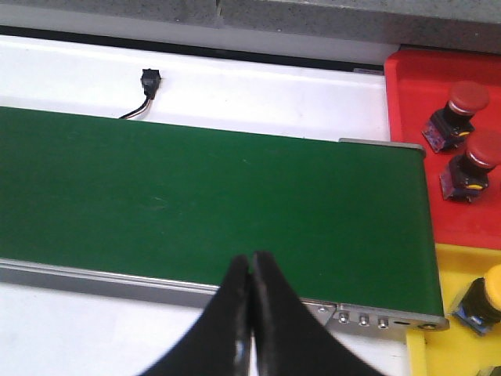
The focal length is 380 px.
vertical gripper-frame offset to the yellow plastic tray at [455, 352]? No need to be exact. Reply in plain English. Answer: Estimate: 18 cm down.
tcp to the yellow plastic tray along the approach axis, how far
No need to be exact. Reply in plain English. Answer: Approximately 16 cm.
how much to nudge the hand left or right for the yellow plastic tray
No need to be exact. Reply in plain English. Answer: About 17 cm to the right, I think.
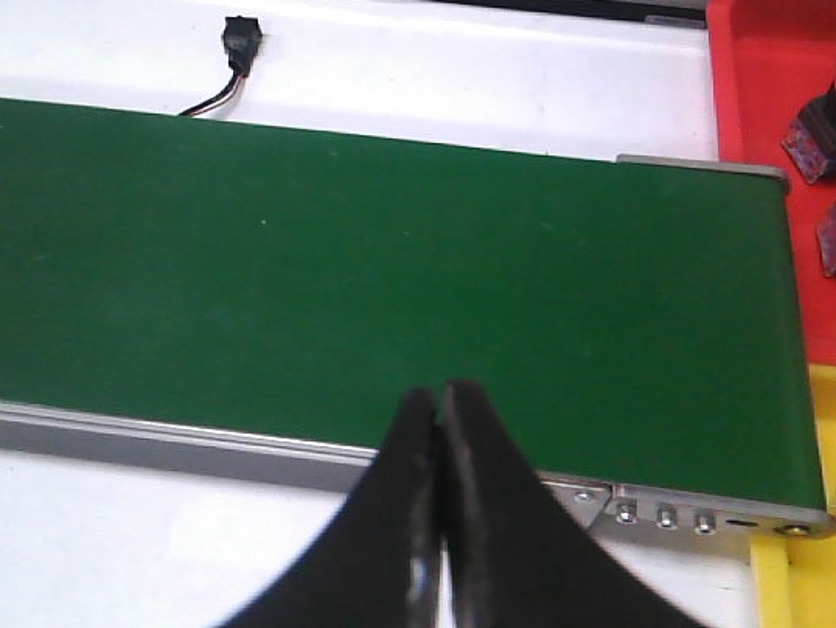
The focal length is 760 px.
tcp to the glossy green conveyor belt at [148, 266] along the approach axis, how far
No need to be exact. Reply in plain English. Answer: Approximately 20 cm.
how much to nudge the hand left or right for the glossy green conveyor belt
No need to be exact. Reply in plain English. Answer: About 13 cm to the left, I think.
